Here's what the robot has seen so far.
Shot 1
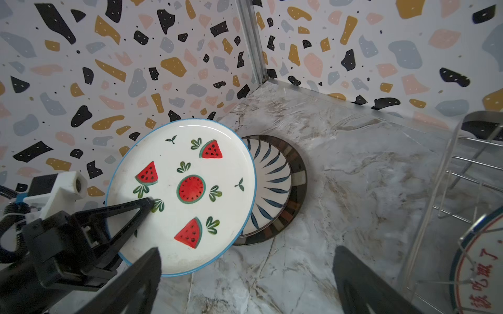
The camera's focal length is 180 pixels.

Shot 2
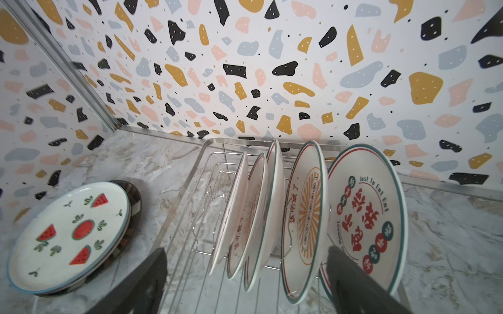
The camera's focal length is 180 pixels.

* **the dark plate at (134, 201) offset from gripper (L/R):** left 0.266 meters
